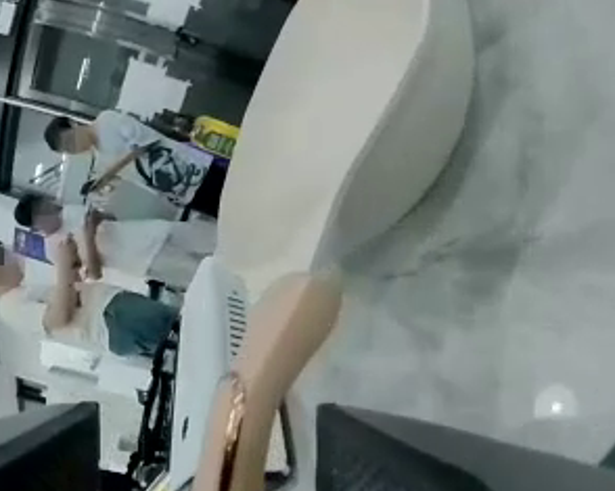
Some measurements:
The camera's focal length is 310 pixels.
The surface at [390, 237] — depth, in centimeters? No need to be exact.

24 centimeters

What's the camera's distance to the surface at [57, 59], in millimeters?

1830 millimeters

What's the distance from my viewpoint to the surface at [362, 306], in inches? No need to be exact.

9 inches

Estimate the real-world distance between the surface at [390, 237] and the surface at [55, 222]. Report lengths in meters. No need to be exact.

1.78 meters

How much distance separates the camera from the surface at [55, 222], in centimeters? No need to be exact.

134 centimeters

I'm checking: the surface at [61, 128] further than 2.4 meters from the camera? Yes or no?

no

